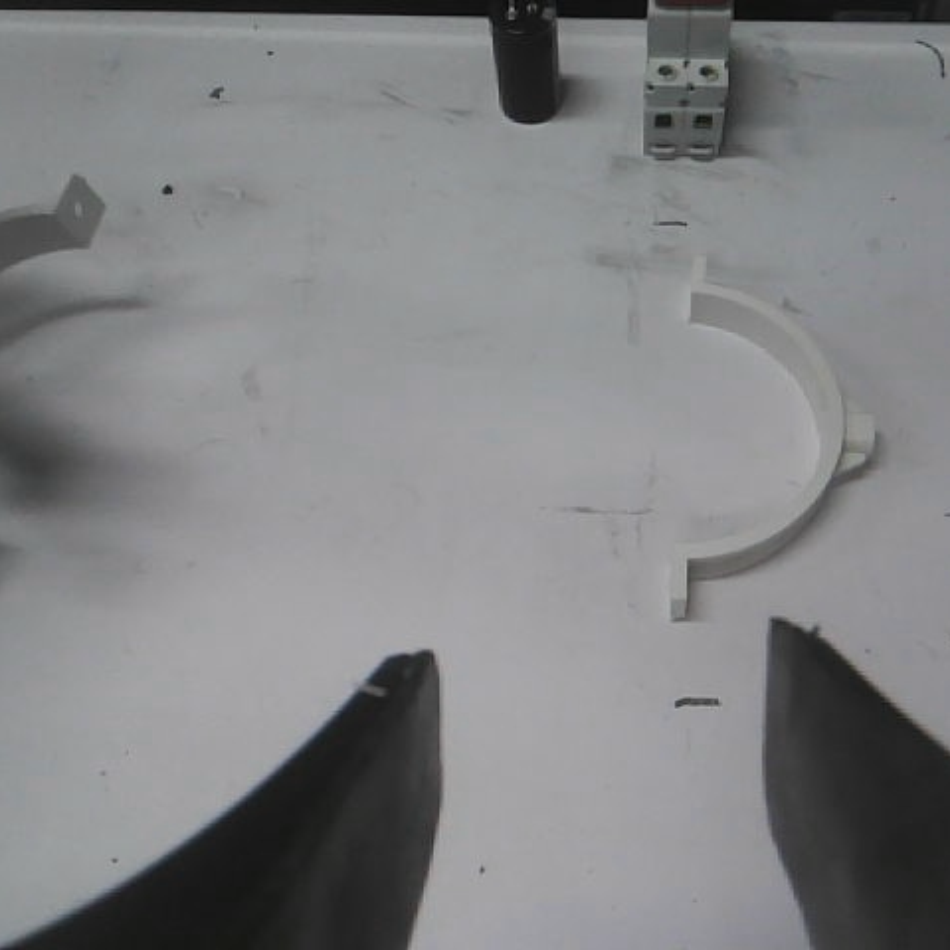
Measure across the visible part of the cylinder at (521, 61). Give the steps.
True size ≈ 2.8 cm
Opposite edges: (496, 63), (557, 59)
Apparent size = √((557 − 496)² + (63 − 59)²) = 61 px
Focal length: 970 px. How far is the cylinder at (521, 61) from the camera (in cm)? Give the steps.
Depth = focal length × true size / apparent size = 970 × 2.8 / 61 = 44.5 cm
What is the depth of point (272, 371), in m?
0.41
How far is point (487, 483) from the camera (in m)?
0.38
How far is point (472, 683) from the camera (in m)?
0.34
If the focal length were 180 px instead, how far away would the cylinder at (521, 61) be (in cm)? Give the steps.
Depth = focal length × true size / apparent size = 180 × 2.8 / 61 = 8.3 cm
